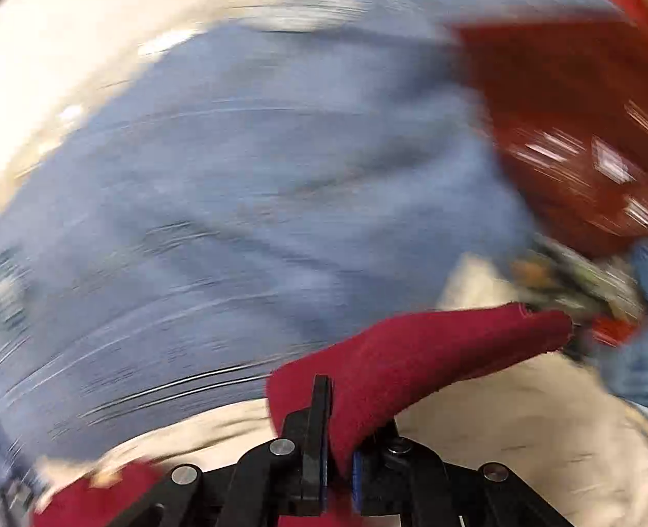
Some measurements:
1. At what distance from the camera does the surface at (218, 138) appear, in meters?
~0.290 meters
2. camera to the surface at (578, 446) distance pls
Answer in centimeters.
~14.0 centimeters
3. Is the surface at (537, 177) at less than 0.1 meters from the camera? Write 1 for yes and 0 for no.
0
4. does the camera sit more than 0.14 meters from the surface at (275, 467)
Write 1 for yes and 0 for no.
0
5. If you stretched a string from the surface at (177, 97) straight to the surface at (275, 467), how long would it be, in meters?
~0.354 meters
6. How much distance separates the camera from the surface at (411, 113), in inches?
~11.4 inches
